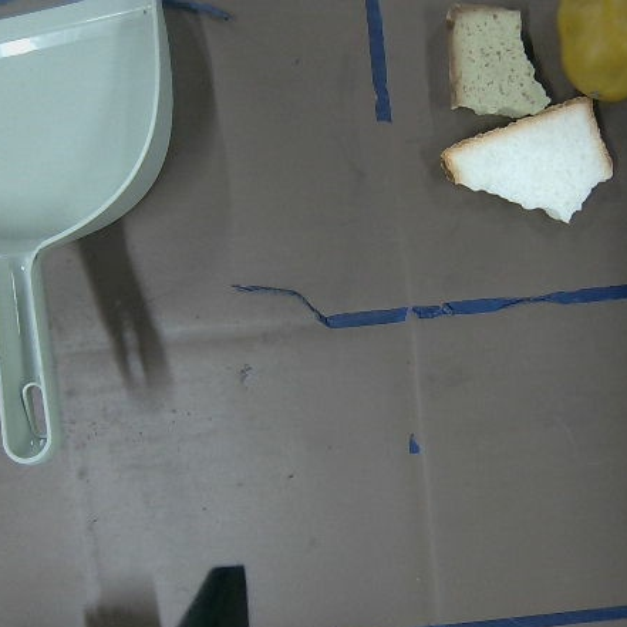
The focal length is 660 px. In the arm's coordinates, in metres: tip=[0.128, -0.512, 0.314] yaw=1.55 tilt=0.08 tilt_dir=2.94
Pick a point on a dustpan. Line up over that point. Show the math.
Dustpan: at (57, 95)
Going straight down, the gripper lands at: (408, 409)
Offset right in the image ≈ -0.236 m
Offset up in the image ≈ 0.223 m
Image right, in the arm's axes = (cos(yaw), sin(yaw)) = (cos(1.55), sin(1.55)) = (0.021, 1.000)
Image up, in the arm's axes = (-sin(yaw), cos(yaw)) = (-1.000, 0.021)
Move = offset right × image right + offset up × image up = -0.236 × (0.021, 1.000) + 0.223 × (-1.000, 0.021) = (-0.228, -0.231) m
Target = tip + move = (0.128, -0.512) + (-0.228, -0.231) = (-0.100, -0.743) m
Distance to move = √((-0.228)² + (-0.231)²) = 0.325 m
Lined up before the move (within 0.02 m)? 0.325 ≥ 0.02, so no
